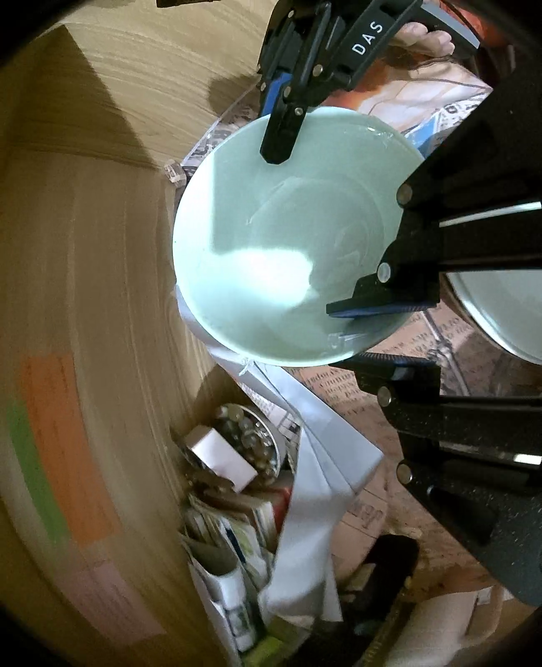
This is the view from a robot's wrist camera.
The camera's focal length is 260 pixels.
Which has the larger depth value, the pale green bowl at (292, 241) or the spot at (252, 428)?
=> spot at (252, 428)
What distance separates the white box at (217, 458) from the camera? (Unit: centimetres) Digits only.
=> 23
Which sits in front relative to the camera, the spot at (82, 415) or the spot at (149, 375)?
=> spot at (82, 415)
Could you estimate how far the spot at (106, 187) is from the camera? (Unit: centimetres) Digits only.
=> 27
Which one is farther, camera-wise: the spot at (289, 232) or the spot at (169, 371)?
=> spot at (169, 371)
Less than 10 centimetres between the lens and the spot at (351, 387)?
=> No.
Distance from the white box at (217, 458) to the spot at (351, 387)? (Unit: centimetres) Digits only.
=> 15
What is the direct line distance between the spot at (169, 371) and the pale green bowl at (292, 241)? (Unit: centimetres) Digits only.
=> 22
